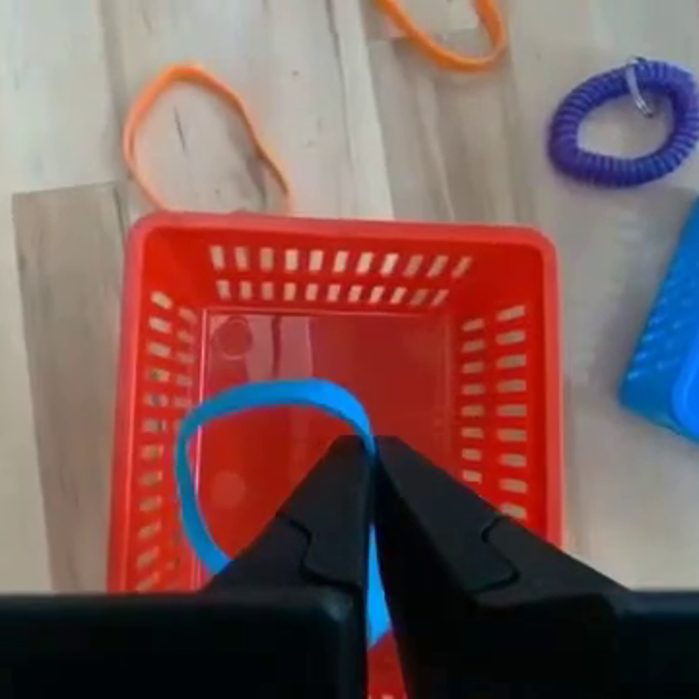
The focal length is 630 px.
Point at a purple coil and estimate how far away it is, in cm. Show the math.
Location: (606, 171)
Edge pixels: (606, 72), (645, 183)
Apparent size = sqrt((645 - 606)^2 + (183 - 72)^2) = 118 px
Real size: about 4.4 cm
Distance from the camera = focal length * real size / apparent size = 630 * 4.4 / 118 = 23.5 cm
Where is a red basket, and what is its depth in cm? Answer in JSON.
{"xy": [399, 309], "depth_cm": 21.3}
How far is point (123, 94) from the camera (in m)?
0.223
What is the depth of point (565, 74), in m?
0.234
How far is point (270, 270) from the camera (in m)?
0.186
